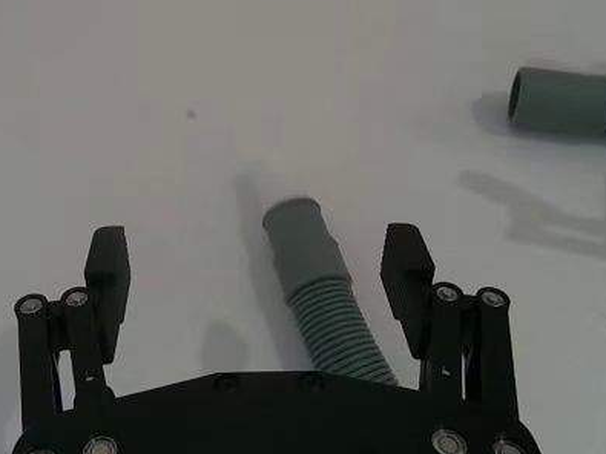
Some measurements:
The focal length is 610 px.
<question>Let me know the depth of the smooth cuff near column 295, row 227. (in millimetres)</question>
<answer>Depth: 242 mm.</answer>
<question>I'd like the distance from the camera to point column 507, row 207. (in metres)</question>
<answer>The camera is 0.282 m from point column 507, row 207.</answer>
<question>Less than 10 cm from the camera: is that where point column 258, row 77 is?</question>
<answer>No</answer>
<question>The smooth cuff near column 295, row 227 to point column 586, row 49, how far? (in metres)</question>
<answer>Close to 0.212 m.</answer>
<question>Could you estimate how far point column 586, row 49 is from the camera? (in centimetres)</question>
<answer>That's 34.1 cm.</answer>
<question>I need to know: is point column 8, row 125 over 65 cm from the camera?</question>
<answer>No</answer>
